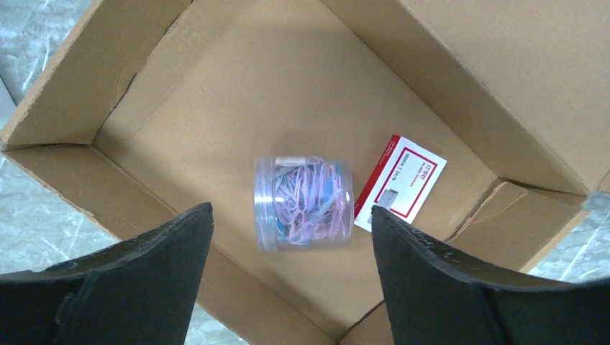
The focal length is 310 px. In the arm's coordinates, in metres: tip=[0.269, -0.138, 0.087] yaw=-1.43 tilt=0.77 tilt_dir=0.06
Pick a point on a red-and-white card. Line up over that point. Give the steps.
Red-and-white card: at (401, 176)
Spot straight below the gripper: (289, 200)
Error right in the image ≈ 0.076 m
Error up in the image ≈ 0.009 m
Image right, in the arm's axes = (cos(yaw), sin(yaw)) = (cos(-1.43), sin(-1.43)) = (0.140, -0.990)
Image up, in the arm's axes = (-sin(yaw), cos(yaw)) = (0.990, 0.140)
Move = error right × image right + error up × image up = 0.076 × (0.140, -0.990) + 0.009 × (0.990, 0.140) = (0.020, -0.074) m
Goal = tip + move = (0.269, -0.138) + (0.020, -0.074) = (0.289, -0.212) m
Distance to move = √(0.020² + (-0.074)²) = 0.077 m
Already lined up (within 0.02 m)? 0.077 ≥ 0.02, so no
